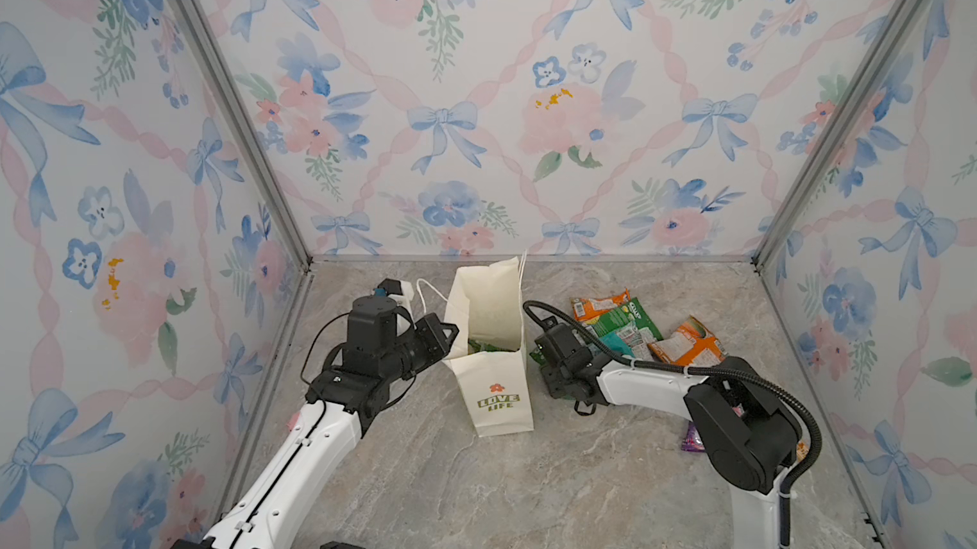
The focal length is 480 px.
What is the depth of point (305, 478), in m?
0.475
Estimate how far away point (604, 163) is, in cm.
106.4
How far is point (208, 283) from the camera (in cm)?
87.6
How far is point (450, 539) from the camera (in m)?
0.816
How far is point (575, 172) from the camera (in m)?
1.078
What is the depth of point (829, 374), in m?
1.020
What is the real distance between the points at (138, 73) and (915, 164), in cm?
123.8
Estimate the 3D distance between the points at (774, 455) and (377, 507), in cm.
64.1
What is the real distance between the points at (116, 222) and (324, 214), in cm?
53.1
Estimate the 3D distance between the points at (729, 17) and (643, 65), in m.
0.156
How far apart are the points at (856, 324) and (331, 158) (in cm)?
113.4
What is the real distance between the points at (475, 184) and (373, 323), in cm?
60.4
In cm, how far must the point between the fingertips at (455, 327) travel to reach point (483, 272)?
12.4
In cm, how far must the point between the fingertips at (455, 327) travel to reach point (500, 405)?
16.6
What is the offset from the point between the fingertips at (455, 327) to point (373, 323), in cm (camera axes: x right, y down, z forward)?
-7.8, -1.4, -21.9
